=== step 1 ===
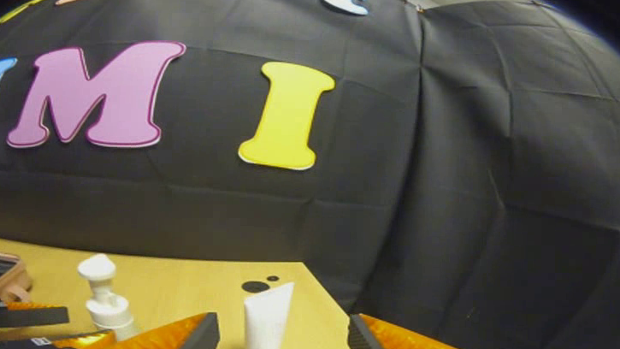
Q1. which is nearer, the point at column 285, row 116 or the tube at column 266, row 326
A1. the tube at column 266, row 326

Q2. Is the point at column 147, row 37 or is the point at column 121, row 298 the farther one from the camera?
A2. the point at column 147, row 37

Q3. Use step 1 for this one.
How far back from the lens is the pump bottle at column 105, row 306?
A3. about 167 millimeters

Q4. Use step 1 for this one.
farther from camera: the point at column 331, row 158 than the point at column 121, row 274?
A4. yes

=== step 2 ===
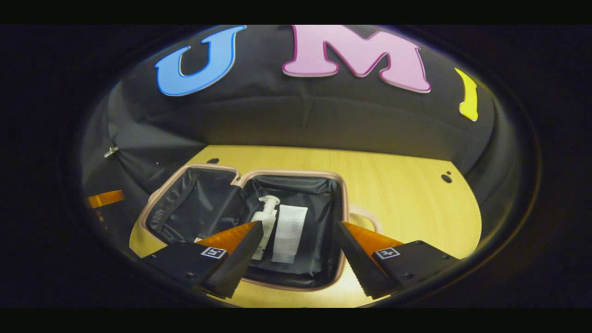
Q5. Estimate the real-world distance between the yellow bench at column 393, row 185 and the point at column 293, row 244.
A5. about 311 millimeters

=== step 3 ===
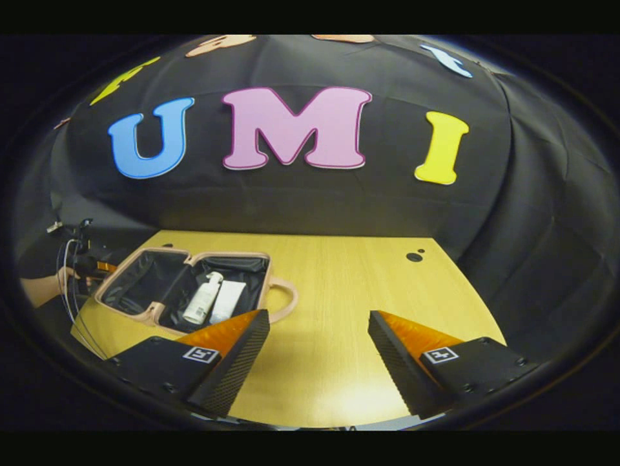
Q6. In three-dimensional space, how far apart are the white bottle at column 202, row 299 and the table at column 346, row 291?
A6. about 342 millimeters

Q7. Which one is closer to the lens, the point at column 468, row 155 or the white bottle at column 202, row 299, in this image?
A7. the white bottle at column 202, row 299

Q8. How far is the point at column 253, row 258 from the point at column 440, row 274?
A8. about 548 millimeters

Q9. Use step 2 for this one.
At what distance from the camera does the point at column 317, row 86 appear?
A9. about 284 millimeters

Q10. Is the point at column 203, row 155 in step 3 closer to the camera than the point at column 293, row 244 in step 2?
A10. no

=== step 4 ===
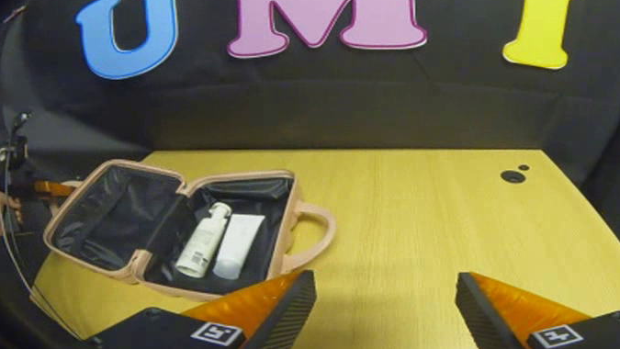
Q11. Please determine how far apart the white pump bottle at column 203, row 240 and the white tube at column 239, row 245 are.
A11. about 67 millimeters

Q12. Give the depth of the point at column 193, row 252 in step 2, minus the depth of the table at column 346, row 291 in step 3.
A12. -407 millimeters

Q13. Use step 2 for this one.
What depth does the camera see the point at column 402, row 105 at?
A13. about 274 millimeters

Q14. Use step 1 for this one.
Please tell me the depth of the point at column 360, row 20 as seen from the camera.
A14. about 609 millimeters

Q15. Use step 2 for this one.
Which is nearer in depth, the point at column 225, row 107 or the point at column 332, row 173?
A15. the point at column 332, row 173

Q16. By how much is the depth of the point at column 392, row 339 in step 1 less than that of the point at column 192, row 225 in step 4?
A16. 404 millimeters

